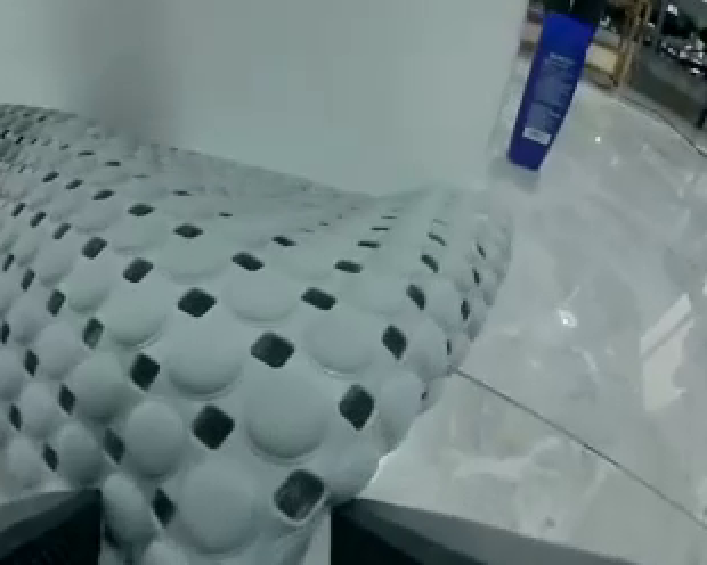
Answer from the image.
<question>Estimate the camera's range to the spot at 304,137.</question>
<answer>It's about 309 millimetres away.</answer>
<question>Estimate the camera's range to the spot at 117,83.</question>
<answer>It's about 317 millimetres away.</answer>
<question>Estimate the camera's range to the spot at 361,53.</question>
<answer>It's about 254 millimetres away.</answer>
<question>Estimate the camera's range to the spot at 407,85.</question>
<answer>It's about 263 millimetres away.</answer>
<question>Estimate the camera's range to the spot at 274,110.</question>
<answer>It's about 300 millimetres away.</answer>
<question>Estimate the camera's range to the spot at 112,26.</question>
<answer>It's about 270 millimetres away.</answer>
